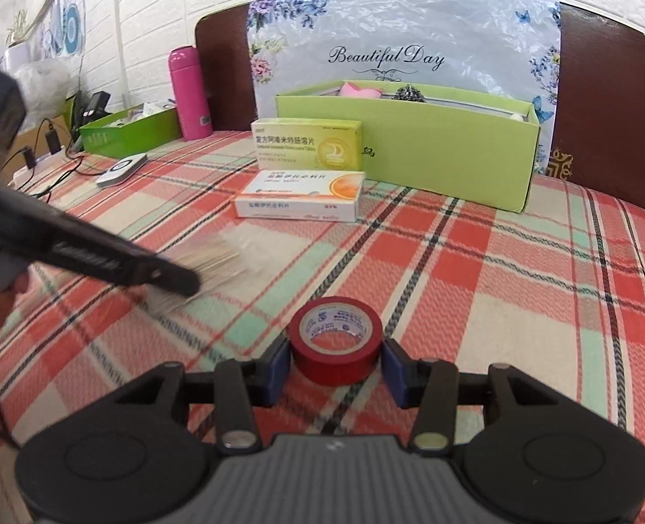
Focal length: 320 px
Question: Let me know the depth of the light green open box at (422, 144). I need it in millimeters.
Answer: 285 mm.

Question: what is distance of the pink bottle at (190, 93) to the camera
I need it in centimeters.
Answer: 54.3 cm.

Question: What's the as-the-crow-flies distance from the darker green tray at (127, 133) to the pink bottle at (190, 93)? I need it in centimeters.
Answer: 14.6 cm.

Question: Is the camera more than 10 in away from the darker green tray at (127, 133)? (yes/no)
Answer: Yes.

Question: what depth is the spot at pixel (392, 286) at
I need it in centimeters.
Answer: 21.1 cm.

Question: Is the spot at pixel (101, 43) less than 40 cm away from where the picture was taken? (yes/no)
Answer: No.

